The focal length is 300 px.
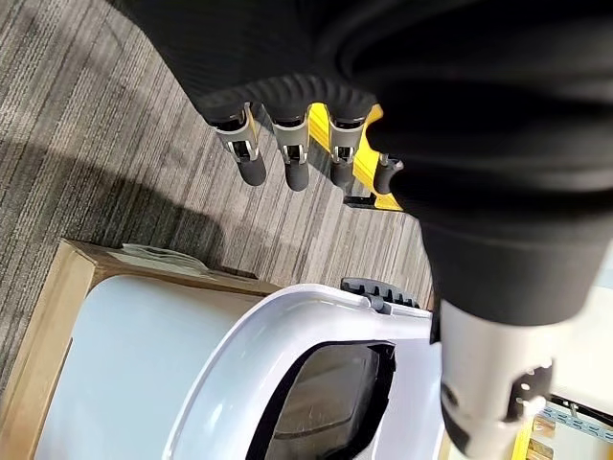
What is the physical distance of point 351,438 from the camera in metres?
0.322

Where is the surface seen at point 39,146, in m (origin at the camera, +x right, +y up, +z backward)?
(-0.355, 0.132, -0.386)

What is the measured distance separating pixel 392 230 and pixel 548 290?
1134mm

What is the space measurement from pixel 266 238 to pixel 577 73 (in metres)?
0.665

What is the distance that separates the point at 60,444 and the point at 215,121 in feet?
0.985

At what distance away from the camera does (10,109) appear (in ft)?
1.185

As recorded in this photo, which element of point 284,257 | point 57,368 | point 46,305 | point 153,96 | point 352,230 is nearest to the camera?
point 57,368

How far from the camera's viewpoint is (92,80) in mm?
416

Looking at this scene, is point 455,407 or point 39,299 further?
point 39,299

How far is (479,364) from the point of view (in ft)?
0.230

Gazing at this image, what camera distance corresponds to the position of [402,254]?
1.260 m

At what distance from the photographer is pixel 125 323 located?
0.235 metres

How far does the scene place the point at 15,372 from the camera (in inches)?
14.75

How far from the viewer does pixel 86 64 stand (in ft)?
1.343

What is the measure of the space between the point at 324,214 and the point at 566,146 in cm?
79.8

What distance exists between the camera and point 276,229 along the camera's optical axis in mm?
707

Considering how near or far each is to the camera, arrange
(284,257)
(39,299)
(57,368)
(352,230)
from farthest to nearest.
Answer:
(352,230)
(284,257)
(39,299)
(57,368)

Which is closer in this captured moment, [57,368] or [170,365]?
[170,365]

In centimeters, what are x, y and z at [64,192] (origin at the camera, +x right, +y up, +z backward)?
(-34.1, 7.6, -41.0)

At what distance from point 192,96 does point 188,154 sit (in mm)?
481

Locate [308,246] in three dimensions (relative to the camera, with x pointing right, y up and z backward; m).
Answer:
(-0.013, 0.003, -0.806)

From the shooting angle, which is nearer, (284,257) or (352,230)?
(284,257)

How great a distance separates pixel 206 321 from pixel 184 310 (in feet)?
0.092
